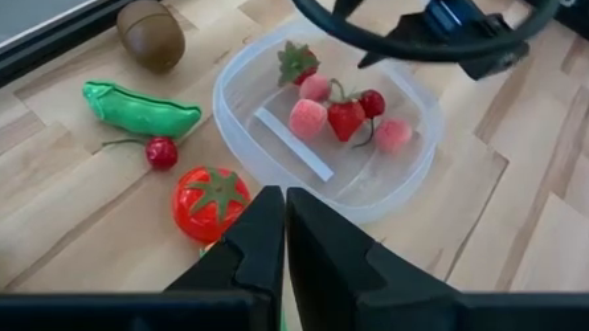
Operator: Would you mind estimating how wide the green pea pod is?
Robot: ~31 mm
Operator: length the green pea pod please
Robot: ~85 mm
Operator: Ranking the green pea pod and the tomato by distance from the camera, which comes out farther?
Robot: the green pea pod
